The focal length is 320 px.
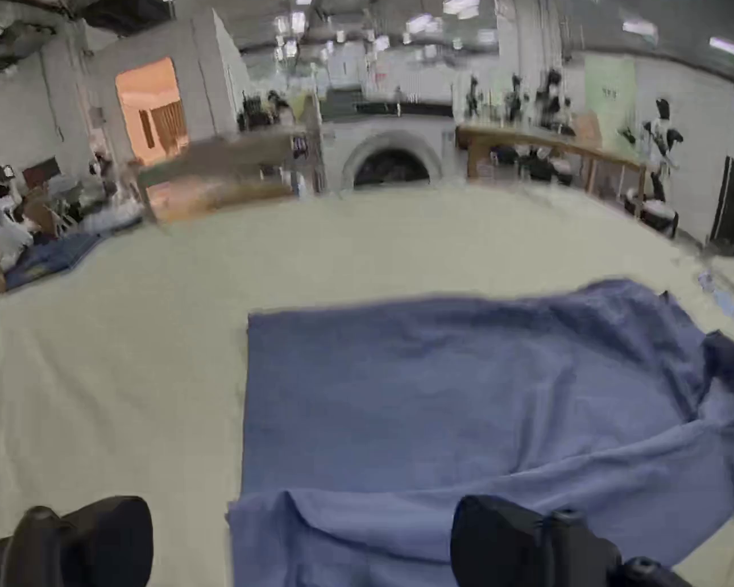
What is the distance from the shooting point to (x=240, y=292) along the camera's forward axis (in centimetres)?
44.5

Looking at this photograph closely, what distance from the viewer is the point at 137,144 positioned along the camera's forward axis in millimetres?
4654

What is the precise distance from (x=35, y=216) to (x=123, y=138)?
277.6cm

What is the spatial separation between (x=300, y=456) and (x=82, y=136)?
6.35 metres

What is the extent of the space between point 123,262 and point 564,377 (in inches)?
32.04

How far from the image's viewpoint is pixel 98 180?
97.58 inches

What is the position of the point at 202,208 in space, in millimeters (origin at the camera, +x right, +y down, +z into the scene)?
(-832, -474, 1523)

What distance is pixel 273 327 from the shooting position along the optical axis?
353 millimetres

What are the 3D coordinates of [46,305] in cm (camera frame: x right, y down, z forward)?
(-64.3, -0.7, 43.8)

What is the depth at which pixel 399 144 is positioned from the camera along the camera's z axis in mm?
1318

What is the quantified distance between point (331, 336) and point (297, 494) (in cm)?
17.4

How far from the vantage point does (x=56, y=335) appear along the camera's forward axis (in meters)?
0.35

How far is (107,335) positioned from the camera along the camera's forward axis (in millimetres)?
353

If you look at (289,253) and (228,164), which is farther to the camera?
(228,164)

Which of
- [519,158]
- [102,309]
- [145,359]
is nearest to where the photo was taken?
[145,359]

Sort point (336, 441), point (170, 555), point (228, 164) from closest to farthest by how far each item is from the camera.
point (170, 555) → point (336, 441) → point (228, 164)

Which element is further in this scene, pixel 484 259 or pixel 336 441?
pixel 484 259

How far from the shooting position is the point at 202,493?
189 millimetres

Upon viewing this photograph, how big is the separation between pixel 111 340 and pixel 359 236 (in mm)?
462

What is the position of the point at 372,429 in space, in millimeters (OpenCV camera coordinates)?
(7, 109, 245)

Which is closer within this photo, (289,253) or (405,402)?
(405,402)

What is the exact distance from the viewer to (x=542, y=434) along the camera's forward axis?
0.24 metres

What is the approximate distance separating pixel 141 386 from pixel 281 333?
0.554 ft
